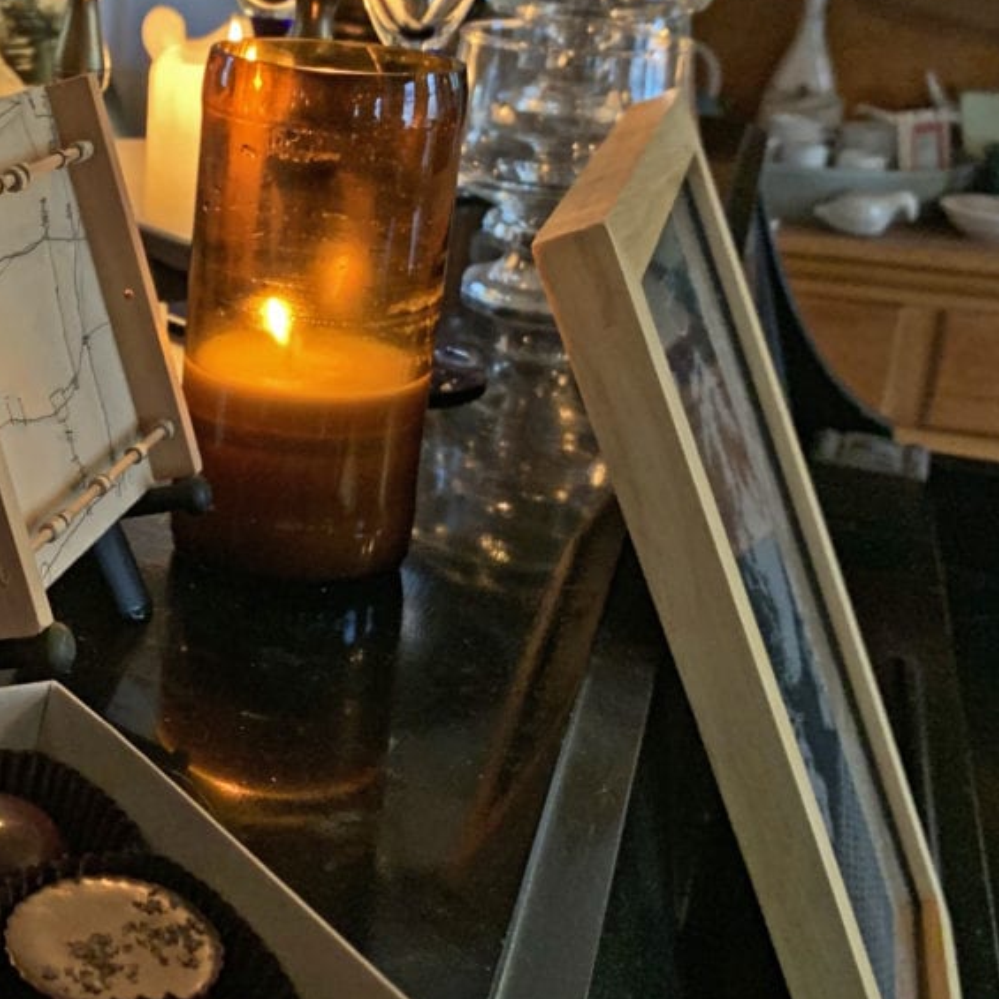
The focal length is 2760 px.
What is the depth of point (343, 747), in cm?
67.4
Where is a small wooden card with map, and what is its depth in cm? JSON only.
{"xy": [7, 340], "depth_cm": 65.0}
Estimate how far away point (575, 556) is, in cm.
80.1
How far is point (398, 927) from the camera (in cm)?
60.4
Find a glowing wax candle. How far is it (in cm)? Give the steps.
Pixel: (317, 299)
Endpoints: (296, 575), (333, 43)
Size in the image = √((333 − 296)² + (575 − 43)²) = 533 px
Actual size ≈ 14.3 cm
Distance from the camera = focal length × actual size ÷ size in the image = 2760 × 14.3 ÷ 533 = 74.0 cm
